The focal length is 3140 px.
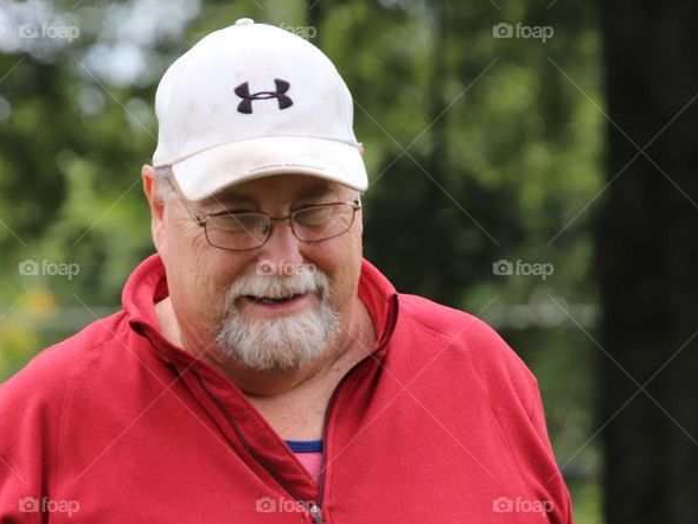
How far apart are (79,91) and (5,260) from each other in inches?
73.6

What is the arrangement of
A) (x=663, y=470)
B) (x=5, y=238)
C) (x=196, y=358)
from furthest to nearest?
(x=5, y=238) → (x=663, y=470) → (x=196, y=358)

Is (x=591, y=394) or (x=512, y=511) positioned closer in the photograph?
(x=512, y=511)

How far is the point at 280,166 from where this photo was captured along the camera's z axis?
4731 millimetres

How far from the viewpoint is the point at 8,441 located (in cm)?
464

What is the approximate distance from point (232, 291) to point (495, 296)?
29.1 feet

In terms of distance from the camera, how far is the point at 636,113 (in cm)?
1136

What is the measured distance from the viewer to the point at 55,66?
14338 millimetres

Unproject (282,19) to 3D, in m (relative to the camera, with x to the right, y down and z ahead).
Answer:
(-0.30, -1.09, 14.12)

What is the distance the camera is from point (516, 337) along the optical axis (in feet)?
46.3

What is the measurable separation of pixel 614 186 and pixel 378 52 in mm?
4017

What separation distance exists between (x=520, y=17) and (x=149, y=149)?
185 cm

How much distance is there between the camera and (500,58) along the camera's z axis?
15.1m

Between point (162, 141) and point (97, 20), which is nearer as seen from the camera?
point (162, 141)

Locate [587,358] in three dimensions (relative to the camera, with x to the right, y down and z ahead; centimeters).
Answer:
(124, 51, 1643)

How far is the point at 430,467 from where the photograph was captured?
483 cm

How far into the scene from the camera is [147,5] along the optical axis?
48.2 ft

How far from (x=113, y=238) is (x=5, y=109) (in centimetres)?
279

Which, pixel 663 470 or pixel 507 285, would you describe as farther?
pixel 507 285

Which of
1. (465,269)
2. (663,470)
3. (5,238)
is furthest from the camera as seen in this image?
(5,238)

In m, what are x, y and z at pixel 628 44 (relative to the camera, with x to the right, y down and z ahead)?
(1.02, -0.79, 11.48)

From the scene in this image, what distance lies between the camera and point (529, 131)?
52.8 feet

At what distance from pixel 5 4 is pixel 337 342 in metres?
9.02
